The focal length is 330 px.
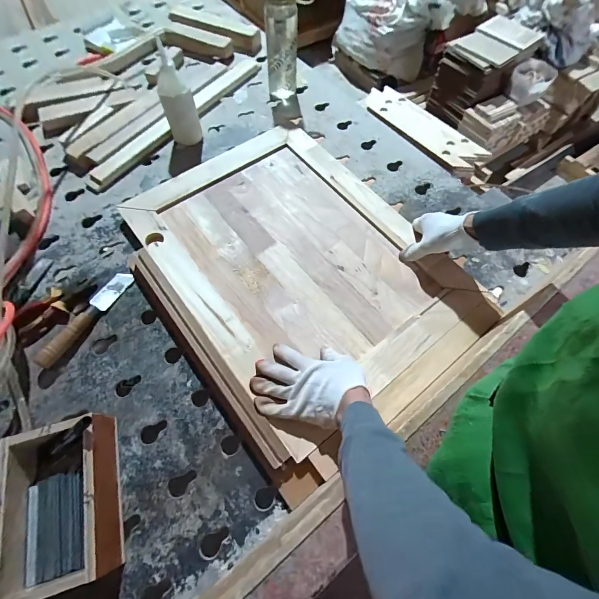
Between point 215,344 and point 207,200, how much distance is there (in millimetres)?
297

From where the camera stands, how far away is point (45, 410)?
0.493 meters

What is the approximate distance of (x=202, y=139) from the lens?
2.512ft

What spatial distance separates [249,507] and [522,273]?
2.086 feet

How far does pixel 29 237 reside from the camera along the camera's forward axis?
2.007 feet

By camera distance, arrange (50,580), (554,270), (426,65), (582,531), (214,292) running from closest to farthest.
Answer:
(582,531)
(50,580)
(214,292)
(554,270)
(426,65)

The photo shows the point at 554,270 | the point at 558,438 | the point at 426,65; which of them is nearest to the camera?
the point at 558,438

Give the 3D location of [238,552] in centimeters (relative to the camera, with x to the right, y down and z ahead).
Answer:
(-8.1, 33.5, 43.4)

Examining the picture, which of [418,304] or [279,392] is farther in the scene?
[418,304]

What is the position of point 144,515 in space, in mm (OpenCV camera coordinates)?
(-212, 294, 447)

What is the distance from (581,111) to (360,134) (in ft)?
5.017

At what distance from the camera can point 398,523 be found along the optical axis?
0.224 m

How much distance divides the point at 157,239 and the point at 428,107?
64.68 inches

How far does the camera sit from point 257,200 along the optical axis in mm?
669

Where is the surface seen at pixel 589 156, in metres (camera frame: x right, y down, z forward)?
(1.332, -0.658, 1.503)

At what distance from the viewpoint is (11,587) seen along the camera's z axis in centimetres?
36.4

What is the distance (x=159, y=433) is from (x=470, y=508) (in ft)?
1.369

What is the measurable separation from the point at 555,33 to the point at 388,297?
1673mm

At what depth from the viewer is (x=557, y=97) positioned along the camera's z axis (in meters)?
1.485

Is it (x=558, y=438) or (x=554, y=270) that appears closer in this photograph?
(x=558, y=438)

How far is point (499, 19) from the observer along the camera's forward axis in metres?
1.345

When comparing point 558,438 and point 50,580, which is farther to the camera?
point 50,580

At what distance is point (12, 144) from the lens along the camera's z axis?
71.3cm
